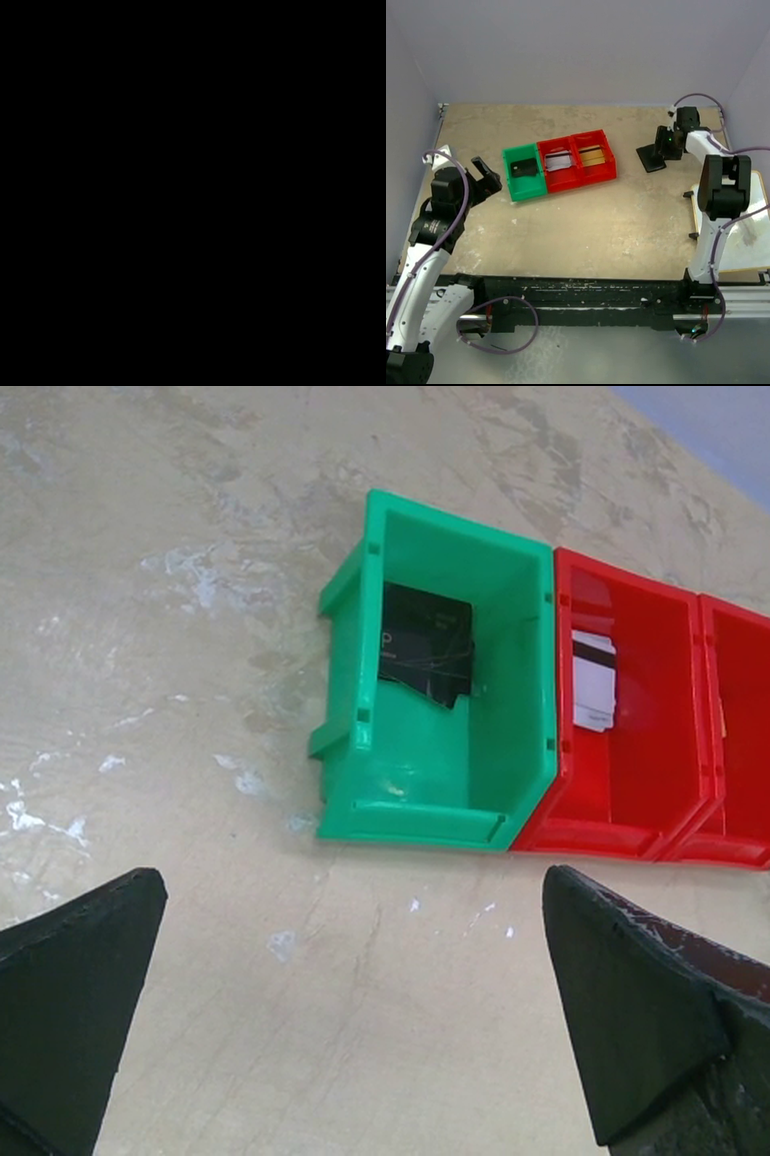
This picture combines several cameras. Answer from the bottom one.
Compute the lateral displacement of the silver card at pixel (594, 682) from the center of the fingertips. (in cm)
Right 16.3 centimetres.
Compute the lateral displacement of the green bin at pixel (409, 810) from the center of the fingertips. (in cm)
Right 2.3 centimetres.
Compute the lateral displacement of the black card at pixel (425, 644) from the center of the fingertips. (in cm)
Right 3.6 centimetres.
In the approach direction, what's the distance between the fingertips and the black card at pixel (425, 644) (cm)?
25.5 centimetres.
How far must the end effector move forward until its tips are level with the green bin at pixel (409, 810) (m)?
0.134 metres.
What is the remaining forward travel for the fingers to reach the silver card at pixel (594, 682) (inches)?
10.8 inches.
